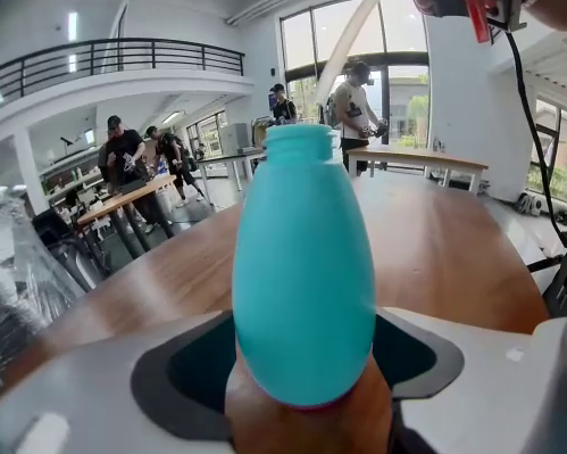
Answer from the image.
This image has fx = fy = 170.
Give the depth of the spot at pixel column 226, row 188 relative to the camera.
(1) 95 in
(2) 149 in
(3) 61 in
(2) 149 in
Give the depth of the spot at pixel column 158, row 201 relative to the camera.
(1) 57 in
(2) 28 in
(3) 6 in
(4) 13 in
(1) 57 in
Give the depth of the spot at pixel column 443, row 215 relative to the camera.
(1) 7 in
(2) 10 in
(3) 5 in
(2) 10 in
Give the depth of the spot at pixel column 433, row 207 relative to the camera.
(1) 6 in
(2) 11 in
(2) 11 in
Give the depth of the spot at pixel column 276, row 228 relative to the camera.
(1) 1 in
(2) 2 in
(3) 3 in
(3) 3 in
